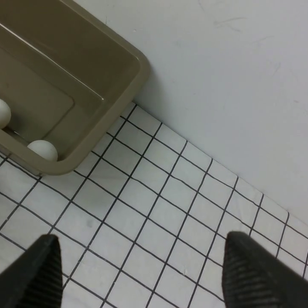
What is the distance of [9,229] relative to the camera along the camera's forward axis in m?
0.440

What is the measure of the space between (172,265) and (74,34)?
340mm

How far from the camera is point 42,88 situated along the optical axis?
542 mm

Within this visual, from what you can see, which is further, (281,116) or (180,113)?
(180,113)

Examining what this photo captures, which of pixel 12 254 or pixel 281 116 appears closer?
pixel 12 254

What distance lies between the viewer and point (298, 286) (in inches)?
3.39

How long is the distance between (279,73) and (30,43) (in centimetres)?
34.9

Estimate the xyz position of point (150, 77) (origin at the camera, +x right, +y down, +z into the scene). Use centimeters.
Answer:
(-0.5, -11.0, 56.1)

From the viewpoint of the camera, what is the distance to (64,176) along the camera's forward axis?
0.501 metres

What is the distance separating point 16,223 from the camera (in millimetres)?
446

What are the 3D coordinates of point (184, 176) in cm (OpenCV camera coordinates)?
(4.5, 3.4, 58.1)

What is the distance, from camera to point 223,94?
52.7 cm

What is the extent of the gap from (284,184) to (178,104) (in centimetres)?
19.8

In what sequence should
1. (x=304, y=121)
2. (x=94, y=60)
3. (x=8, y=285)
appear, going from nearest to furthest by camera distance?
1. (x=8, y=285)
2. (x=304, y=121)
3. (x=94, y=60)

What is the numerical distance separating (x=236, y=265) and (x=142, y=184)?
44.2 centimetres

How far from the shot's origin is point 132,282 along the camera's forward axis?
0.473 m

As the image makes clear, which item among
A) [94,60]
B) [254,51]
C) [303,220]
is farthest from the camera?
[303,220]

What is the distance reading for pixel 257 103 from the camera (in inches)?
20.17

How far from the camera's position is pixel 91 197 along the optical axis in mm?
503

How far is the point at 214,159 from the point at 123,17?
255 millimetres

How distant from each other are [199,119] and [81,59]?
0.632ft

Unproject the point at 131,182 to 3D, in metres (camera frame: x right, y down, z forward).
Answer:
(-0.031, 0.040, 0.539)
